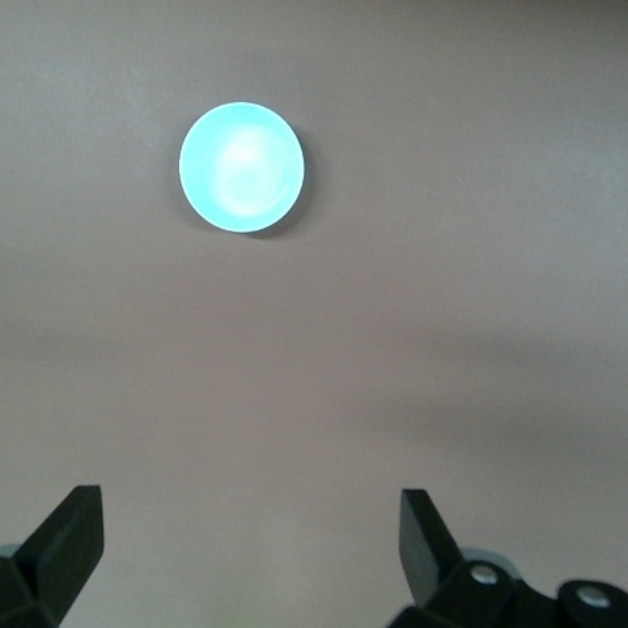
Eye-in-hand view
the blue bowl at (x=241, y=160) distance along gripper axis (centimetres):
37.4
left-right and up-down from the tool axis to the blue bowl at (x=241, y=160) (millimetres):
35 left, then 176 up
